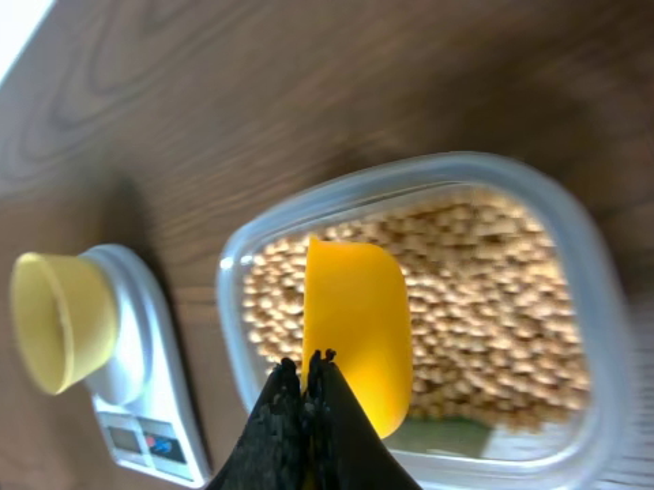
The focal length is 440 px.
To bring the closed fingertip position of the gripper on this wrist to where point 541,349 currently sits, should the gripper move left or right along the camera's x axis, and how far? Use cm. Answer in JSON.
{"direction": "right", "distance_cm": 8.4}

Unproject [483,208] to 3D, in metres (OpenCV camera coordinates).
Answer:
(0.055, -0.013, 0.163)

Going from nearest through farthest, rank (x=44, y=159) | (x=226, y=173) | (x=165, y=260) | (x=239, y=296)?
(x=239, y=296) < (x=226, y=173) < (x=165, y=260) < (x=44, y=159)

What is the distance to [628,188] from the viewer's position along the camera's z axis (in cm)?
17.9

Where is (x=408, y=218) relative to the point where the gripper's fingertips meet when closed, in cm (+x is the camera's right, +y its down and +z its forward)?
(4.1, -4.5, 8.9)

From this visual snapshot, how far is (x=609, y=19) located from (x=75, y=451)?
67.5cm

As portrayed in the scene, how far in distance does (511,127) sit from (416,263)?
2.92 inches

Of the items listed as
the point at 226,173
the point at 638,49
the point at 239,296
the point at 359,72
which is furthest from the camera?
the point at 226,173

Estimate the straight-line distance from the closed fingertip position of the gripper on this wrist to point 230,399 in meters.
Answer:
0.272

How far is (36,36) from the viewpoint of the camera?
464 millimetres

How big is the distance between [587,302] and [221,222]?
0.247 meters

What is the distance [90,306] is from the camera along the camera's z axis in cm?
34.1

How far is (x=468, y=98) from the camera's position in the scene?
0.686 ft

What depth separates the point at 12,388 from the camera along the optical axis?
26.40 inches

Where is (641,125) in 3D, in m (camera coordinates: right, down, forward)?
(0.118, -0.045, 0.175)

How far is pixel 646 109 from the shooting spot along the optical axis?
0.568ft

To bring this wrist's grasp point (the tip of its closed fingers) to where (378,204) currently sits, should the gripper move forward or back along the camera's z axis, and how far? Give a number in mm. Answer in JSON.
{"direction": "forward", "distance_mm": 76}

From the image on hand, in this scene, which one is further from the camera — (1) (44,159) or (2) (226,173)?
(1) (44,159)

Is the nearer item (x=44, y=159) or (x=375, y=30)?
(x=375, y=30)

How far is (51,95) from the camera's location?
18.10 inches

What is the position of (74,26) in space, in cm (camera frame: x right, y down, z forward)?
(-24.8, -21.5, 41.1)

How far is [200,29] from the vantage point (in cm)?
30.7

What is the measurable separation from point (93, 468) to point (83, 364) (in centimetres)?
28.1

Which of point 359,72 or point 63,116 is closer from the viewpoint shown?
point 359,72

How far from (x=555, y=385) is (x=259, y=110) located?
0.223m

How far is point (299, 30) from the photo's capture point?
10.19 inches

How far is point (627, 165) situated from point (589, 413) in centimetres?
9.7
